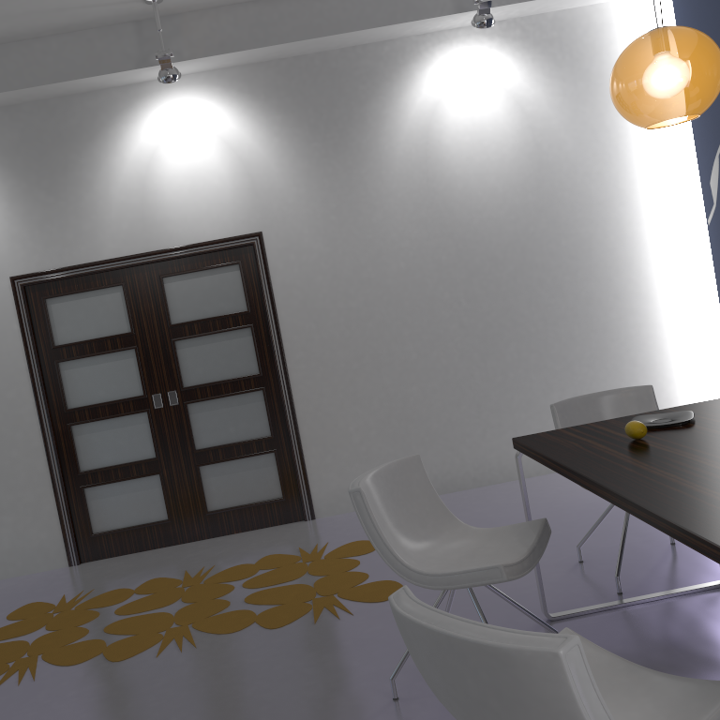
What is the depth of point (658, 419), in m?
3.208
